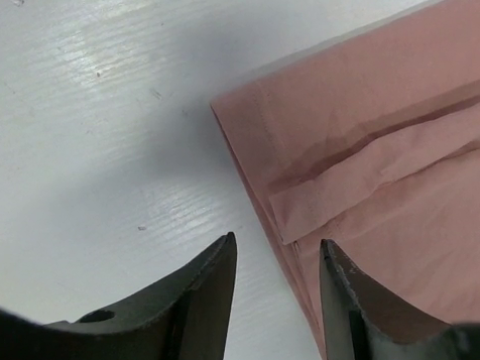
What's the forward offset of the pink cloth located at [443, 144] from the fingertips along the tool axis? Measure in millimetres. Answer: 93 millimeters
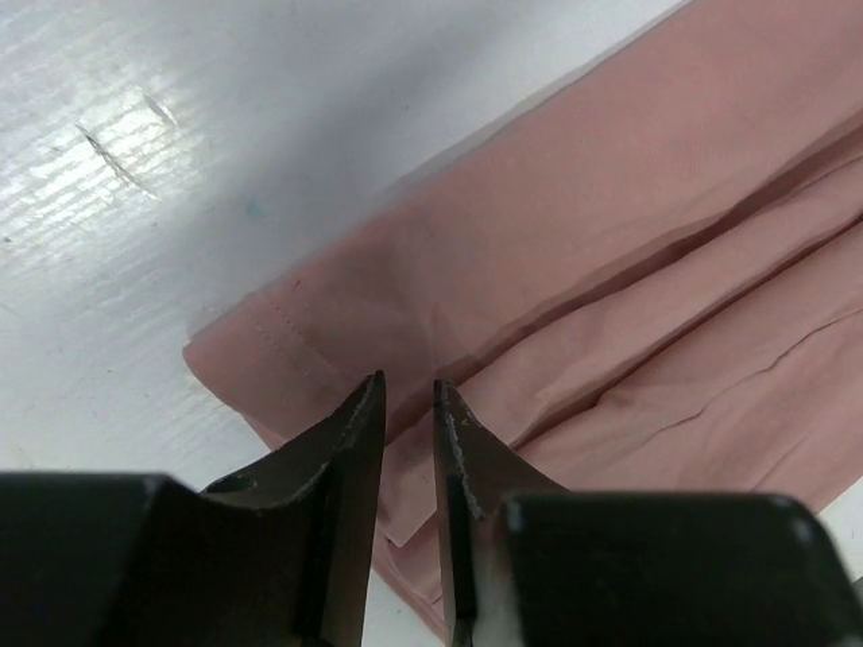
What's the forward offset of the pink cloth located at [630, 276] from the fingertips along the tool axis? Measure in millimetres. Answer: 51 millimeters
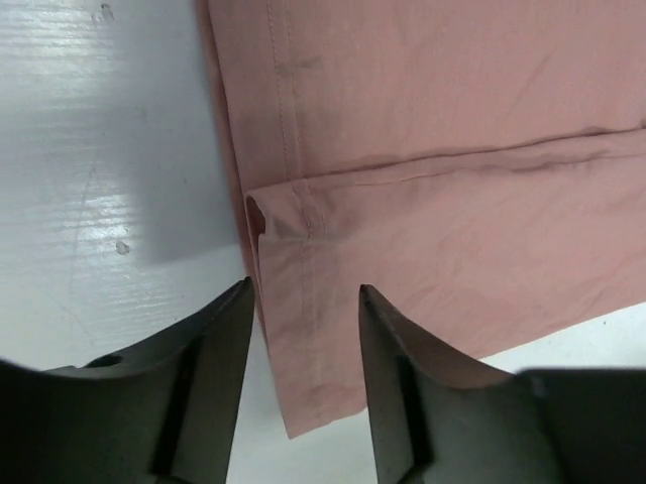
What's the forward offset of the pink cloth located at [501, 247] from the fingertips along the tool axis? Measure in millimetres. Answer: 69 millimeters
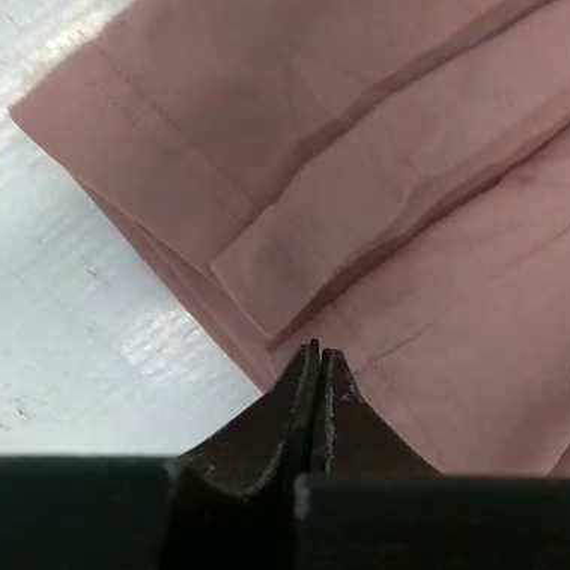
What's the forward offset of the pink cloth located at [507, 163] from the fingertips along the tool axis? Measure in millimetres. Answer: 62 millimeters
